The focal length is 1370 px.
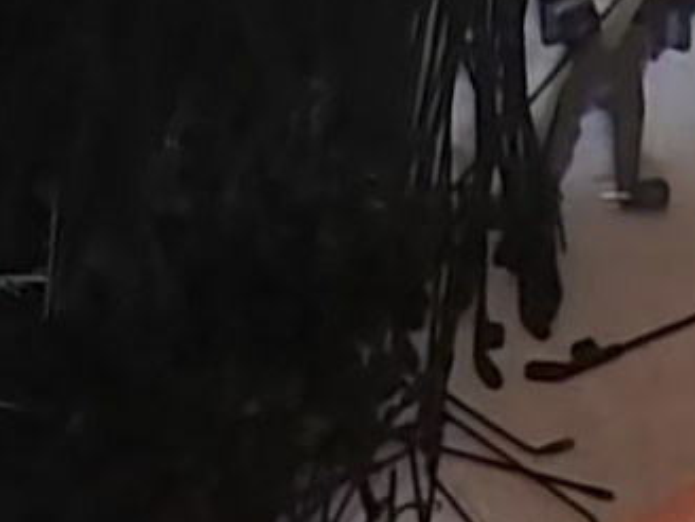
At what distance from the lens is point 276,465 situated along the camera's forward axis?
0.376 meters

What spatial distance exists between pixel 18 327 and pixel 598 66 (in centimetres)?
21.0

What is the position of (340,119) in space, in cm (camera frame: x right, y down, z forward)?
(-0.2, -4.3, 42.4)

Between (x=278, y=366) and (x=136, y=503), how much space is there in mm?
59

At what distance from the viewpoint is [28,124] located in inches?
16.20

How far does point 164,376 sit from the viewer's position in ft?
1.237

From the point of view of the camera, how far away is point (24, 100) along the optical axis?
1.360 ft

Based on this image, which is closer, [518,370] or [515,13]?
[518,370]

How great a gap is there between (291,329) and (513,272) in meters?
0.069

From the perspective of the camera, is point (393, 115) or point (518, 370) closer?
point (518, 370)

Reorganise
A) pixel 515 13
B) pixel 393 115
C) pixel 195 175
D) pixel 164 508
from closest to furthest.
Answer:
1. pixel 164 508
2. pixel 195 175
3. pixel 393 115
4. pixel 515 13

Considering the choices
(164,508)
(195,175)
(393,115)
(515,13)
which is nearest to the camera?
(164,508)

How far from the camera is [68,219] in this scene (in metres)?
0.392

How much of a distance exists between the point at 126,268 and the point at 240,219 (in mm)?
37

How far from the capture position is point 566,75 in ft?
1.521

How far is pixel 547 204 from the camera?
1.370ft

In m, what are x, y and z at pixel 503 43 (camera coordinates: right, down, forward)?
(0.055, -0.076, 0.485)

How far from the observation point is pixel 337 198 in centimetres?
41.6

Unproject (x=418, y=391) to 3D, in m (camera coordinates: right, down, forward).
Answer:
(0.020, 0.037, 0.387)

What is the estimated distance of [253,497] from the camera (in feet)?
1.209

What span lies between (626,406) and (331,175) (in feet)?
0.371

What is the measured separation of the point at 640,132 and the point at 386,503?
6.19 inches

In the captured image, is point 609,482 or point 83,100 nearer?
point 609,482
